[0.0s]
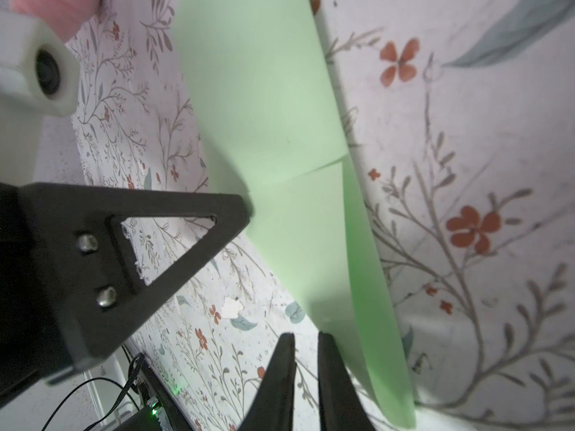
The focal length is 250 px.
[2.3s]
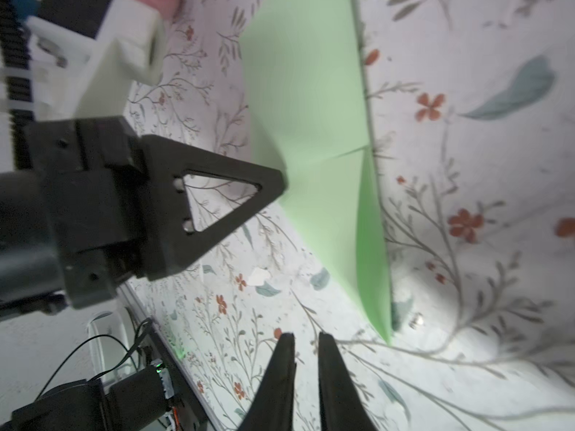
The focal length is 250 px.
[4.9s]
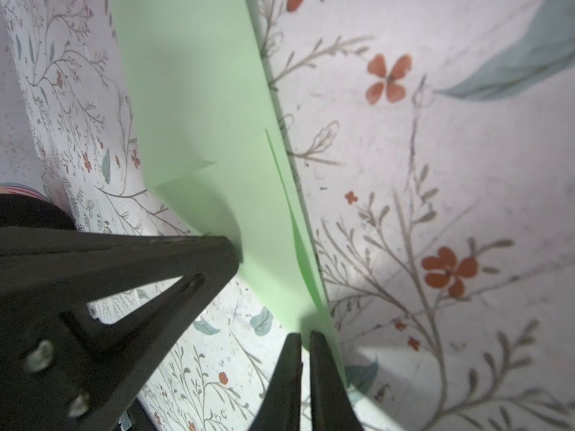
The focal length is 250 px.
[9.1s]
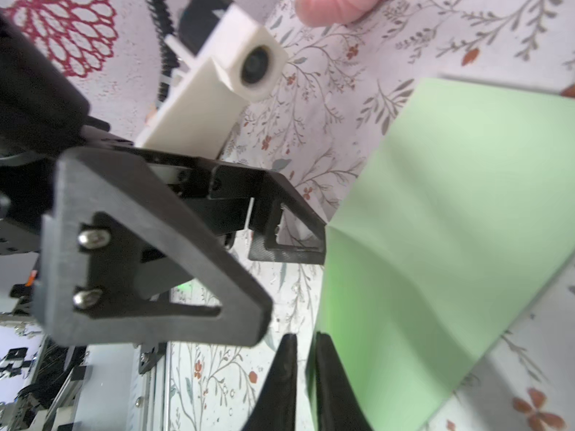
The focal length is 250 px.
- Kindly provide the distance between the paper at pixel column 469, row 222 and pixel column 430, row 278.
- ~1.2in
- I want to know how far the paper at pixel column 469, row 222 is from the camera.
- ~4.3in
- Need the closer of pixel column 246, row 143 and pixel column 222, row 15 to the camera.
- pixel column 222, row 15
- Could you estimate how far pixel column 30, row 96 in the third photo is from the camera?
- ~12.9in
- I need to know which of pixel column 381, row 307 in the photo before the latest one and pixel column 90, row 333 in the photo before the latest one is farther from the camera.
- pixel column 90, row 333 in the photo before the latest one
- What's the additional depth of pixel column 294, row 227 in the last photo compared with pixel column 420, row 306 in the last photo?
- ~3.6in
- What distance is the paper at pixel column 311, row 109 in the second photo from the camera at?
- ~5.7in
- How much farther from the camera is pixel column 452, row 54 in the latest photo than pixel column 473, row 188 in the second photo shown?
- 1.8in
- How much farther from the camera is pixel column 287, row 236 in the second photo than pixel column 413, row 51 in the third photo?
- 4.6in
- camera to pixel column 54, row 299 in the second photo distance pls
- ~4.6in
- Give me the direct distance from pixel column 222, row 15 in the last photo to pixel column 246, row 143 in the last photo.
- ~8.3in
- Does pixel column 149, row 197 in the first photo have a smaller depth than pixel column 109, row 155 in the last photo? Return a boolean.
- false
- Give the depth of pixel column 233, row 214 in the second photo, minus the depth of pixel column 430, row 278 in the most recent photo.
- 1.2in
